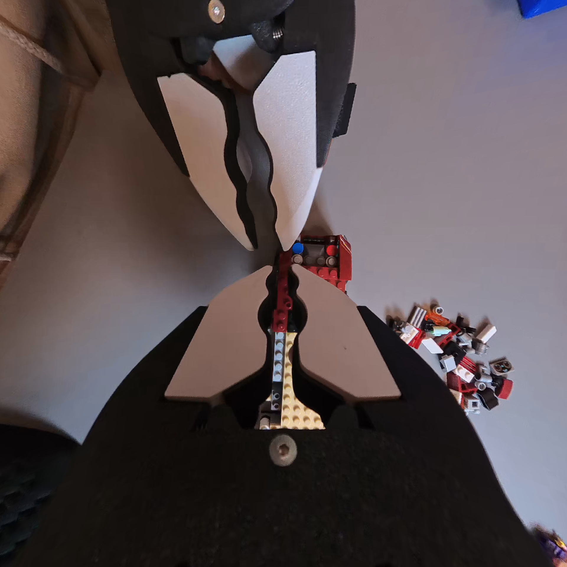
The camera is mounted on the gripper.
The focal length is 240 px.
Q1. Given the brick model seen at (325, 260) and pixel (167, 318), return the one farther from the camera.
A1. pixel (167, 318)

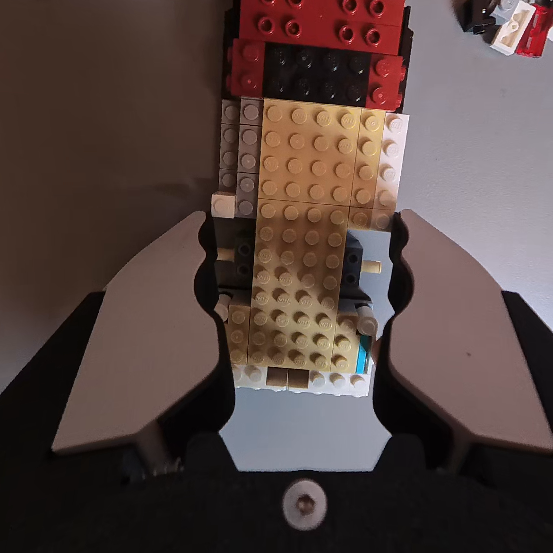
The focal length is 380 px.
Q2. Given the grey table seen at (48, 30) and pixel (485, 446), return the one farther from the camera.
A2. the grey table seen at (48, 30)

